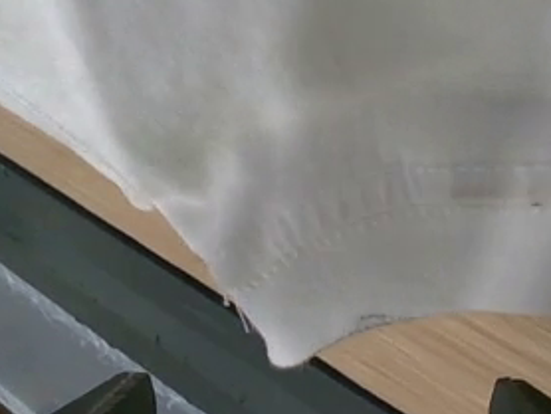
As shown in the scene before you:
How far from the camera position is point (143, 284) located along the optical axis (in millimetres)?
308

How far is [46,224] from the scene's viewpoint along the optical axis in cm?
33.9

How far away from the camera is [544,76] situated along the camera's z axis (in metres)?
0.12

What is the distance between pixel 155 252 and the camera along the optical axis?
28.3cm

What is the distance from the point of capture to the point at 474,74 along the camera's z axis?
0.13 m

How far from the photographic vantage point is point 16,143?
0.995 ft

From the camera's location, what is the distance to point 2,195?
1.153 feet
